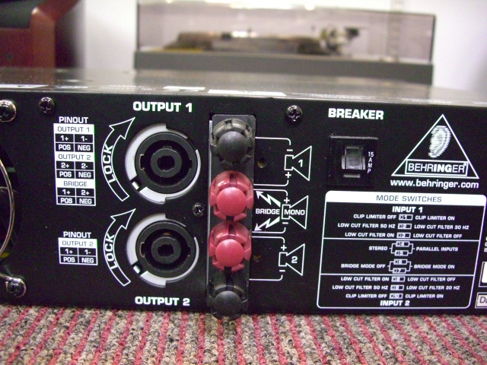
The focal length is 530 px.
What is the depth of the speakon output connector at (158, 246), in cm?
22.1
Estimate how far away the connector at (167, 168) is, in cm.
21.2
